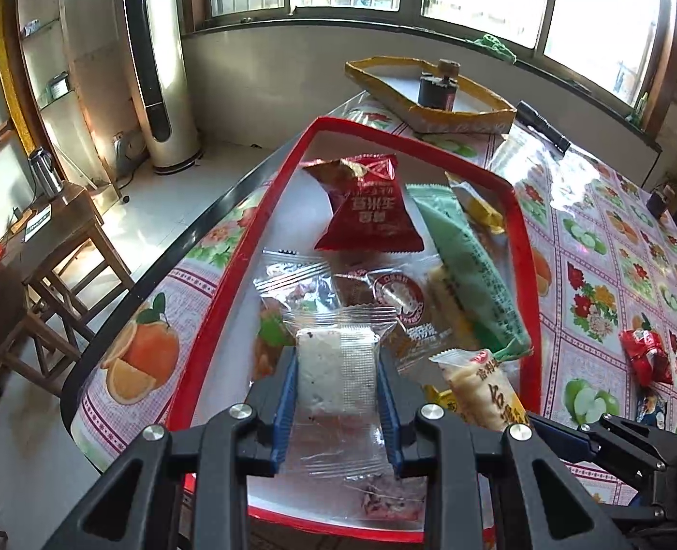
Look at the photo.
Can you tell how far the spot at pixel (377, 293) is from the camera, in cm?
16.5 cm
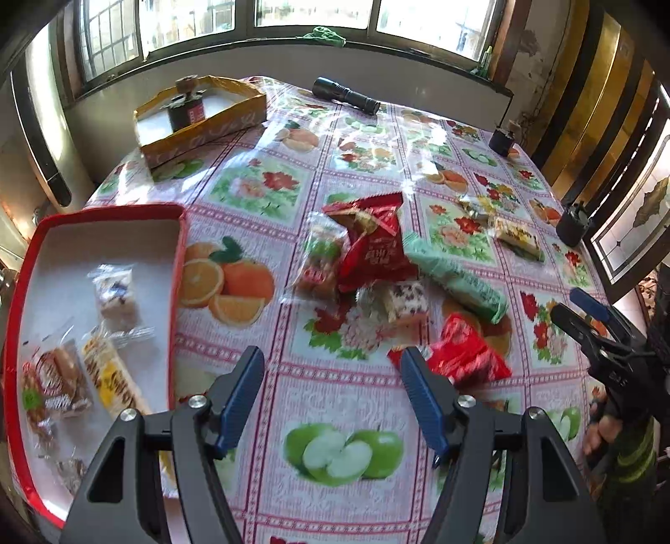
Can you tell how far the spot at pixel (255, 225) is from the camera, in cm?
23.8 cm
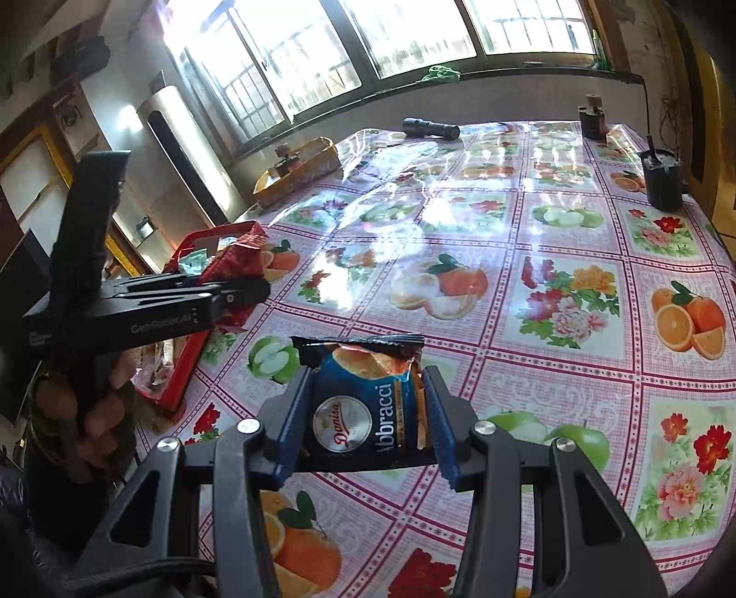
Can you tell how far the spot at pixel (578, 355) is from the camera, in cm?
15.0 cm
